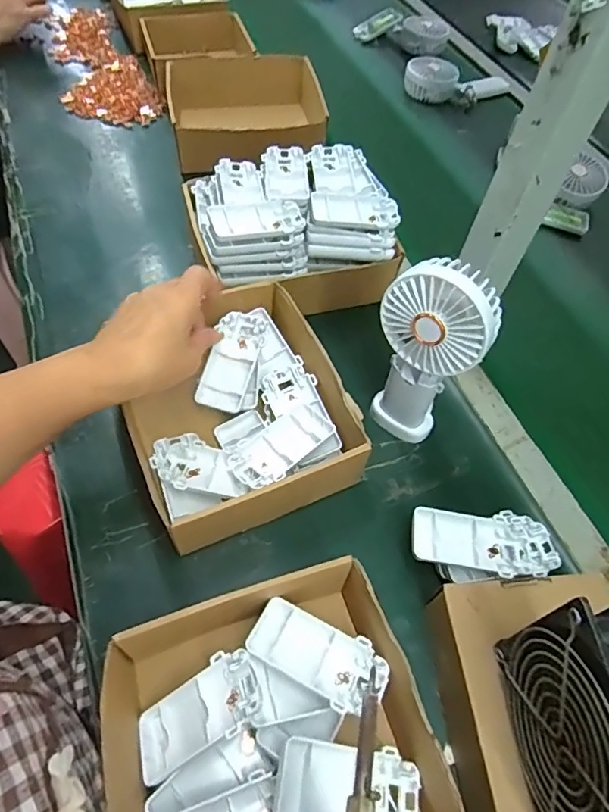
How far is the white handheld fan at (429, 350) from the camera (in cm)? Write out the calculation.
Opposite edges: (478, 272), (373, 418)
Real size ~ 15.4 cm
Size in the image = sqrt((478 - 373)**2 + (418 - 272)**2) = 180 px
Focal length ~ 520 px
Depth = focal length * real size / size in the image = 520 * 15.4 / 180 = 44.5 cm
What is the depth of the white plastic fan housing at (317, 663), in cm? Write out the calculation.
Opposite edges: (258, 618), (383, 694)
Real size ~ 10.1 cm
Size in the image = sqrt((383 - 258)**2 + (694 - 618)**2) = 146 px
Depth = focal length * real size / size in the image = 520 * 10.1 / 146 = 36.0 cm
